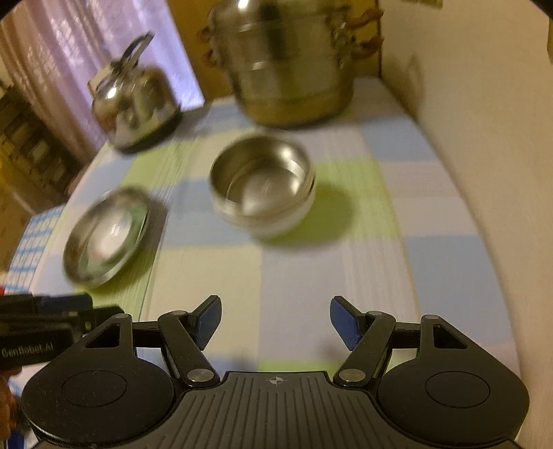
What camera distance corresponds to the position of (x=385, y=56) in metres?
0.492

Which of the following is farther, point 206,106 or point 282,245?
point 206,106

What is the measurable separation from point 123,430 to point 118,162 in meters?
0.709

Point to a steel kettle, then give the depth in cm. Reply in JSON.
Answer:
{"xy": [135, 104], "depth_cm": 45.5}

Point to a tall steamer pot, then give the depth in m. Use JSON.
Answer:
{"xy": [290, 69], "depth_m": 0.355}

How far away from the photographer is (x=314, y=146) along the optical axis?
1.405ft

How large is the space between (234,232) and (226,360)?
0.561ft

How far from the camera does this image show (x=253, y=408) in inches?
1.84

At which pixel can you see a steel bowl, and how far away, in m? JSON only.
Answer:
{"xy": [263, 180], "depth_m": 0.317}

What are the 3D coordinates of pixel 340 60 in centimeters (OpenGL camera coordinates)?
(11.1, 30.6, -35.6)

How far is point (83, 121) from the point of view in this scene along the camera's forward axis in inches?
57.27

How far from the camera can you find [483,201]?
260 millimetres

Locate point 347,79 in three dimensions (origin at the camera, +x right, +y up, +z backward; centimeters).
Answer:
(13.4, 29.8, -40.2)

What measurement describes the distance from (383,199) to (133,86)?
0.562m

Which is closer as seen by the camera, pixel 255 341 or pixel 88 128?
pixel 255 341

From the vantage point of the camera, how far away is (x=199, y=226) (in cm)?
37.5

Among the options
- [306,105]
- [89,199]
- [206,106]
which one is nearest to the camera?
[306,105]

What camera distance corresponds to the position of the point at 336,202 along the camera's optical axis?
346mm

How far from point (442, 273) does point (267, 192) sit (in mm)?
231

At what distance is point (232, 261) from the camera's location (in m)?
0.327

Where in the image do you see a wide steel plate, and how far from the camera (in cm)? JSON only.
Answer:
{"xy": [80, 256], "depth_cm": 38.1}
